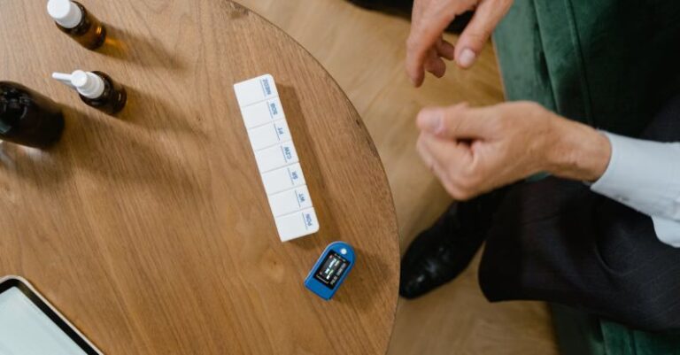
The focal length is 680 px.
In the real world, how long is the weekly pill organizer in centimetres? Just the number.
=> 19.0
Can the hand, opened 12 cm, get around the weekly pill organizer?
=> Yes
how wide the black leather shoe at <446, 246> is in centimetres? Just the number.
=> 9.4
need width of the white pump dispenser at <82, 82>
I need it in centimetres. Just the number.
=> 2.4
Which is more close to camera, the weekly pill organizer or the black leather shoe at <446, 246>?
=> weekly pill organizer
